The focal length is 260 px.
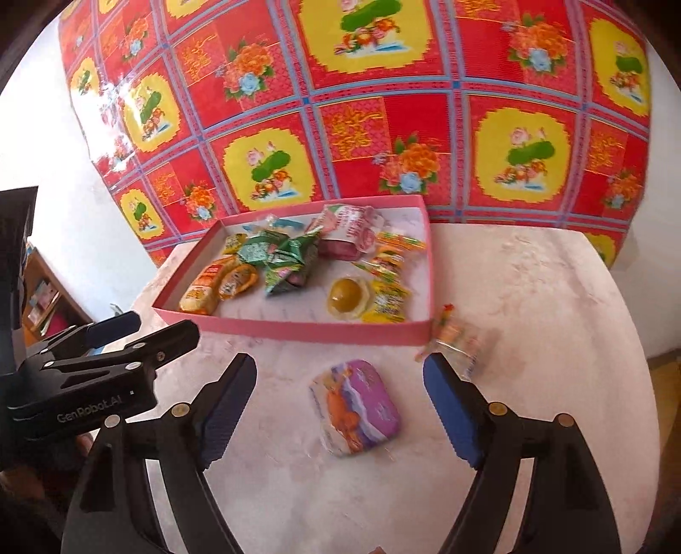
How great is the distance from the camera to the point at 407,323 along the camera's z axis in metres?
0.16

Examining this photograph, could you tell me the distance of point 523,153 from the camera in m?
0.20

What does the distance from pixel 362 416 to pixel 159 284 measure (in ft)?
1.13

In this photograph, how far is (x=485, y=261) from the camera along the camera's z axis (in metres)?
0.22

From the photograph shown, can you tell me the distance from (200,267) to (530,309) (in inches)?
14.62

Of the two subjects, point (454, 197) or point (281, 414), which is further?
point (454, 197)

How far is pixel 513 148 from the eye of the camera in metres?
0.20

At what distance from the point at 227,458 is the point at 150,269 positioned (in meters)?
0.55

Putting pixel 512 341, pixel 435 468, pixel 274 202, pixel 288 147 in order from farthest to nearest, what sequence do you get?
pixel 274 202, pixel 288 147, pixel 512 341, pixel 435 468

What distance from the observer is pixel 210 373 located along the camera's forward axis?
20.1 cm

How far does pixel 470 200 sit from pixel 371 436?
0.847ft

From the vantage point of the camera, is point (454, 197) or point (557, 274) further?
point (454, 197)

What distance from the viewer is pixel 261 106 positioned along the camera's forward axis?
225mm

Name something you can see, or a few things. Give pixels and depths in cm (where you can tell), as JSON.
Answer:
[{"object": "yellow jelly cup", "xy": [347, 296], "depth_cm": 21.1}, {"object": "purple jelly cup", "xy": [356, 407], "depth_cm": 14.4}, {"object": "pink tray", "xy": [298, 330], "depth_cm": 19.1}, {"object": "wooden shelf", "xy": [62, 289]}, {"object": "clear candy packet", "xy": [453, 335]}]

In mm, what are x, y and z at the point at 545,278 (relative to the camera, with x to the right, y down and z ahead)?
(188, -6, 188)

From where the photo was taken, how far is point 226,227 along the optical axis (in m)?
0.35

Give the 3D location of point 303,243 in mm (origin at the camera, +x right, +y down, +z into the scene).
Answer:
(-35, -38, 234)

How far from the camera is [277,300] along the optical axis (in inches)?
9.65
